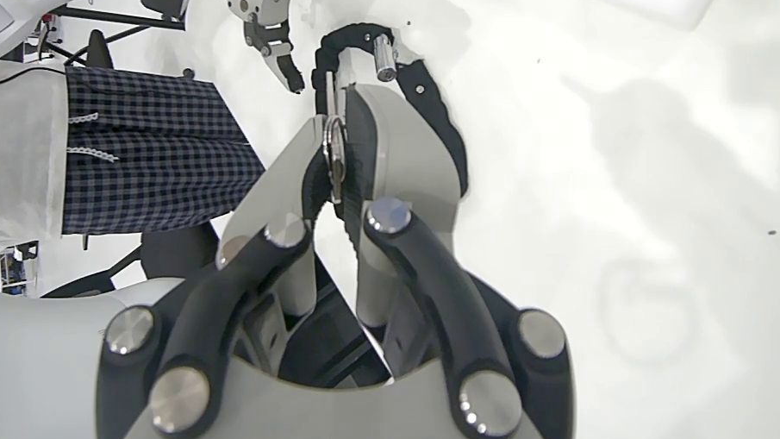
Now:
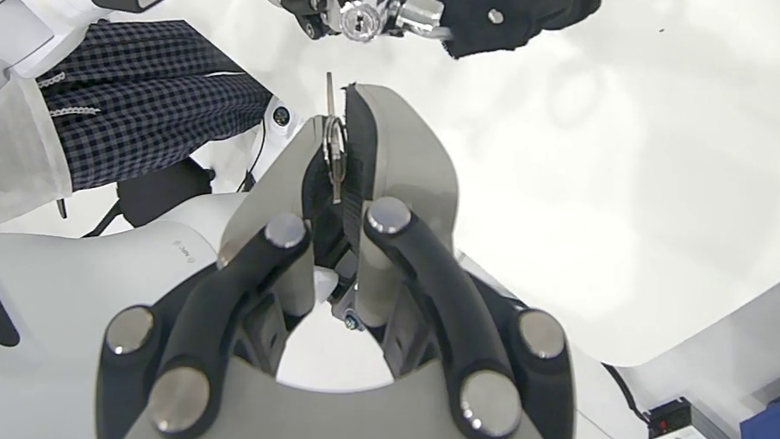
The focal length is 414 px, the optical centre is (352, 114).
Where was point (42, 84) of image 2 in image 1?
[72, 121]
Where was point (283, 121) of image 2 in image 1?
hidden
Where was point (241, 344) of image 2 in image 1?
on the gripper
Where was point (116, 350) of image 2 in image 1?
on the gripper
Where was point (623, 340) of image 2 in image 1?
out of view
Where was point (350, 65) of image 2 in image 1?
hidden
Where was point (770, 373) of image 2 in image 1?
out of view
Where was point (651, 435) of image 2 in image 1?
out of view
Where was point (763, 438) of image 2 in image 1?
out of view
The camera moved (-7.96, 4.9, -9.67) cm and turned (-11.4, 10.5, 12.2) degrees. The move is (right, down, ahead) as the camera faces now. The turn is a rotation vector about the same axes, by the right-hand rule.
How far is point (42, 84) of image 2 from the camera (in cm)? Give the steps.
Same point in image 1: (72, 121)
Lens distortion: small
Without the rotation = (72, 121) rotated by (11.4, -10.5, -12.2) degrees = (-56, 111)
Shift in x = -56 − 42 = -98 px
Pixels from centre = -56 − 352 = -408 px
Depth = (focal length × move right − pixels from centre × move ahead) / shift = (414 × (-7.96) − (-408) × (-9.67)) / (-98) = (-3295.44 − 3945.36) / (-98) = -7240.8 / (-98) = 73.9 cm
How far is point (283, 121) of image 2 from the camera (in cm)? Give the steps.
Same point in image 1: hidden, so can't triangulate
Depth ≈ 98.9 cm
